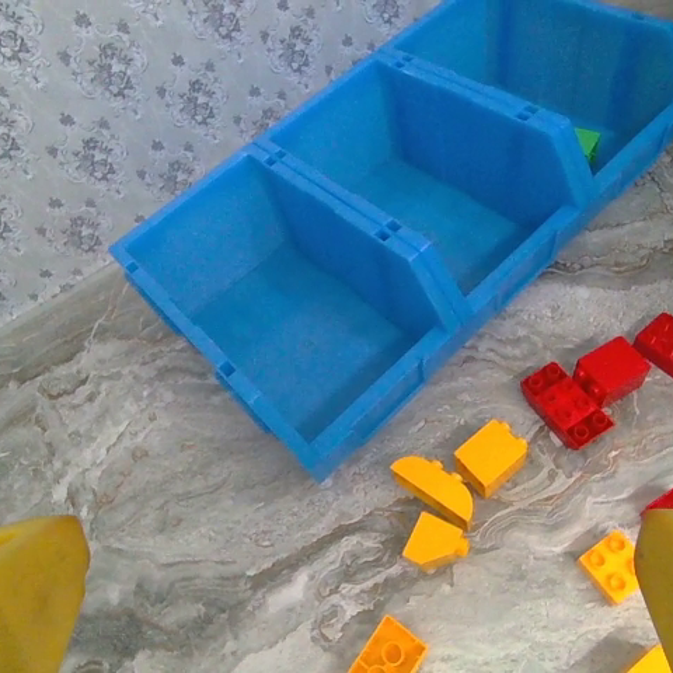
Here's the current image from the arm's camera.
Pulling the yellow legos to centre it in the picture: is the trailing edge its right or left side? Right.
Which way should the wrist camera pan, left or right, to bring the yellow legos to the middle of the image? Right.
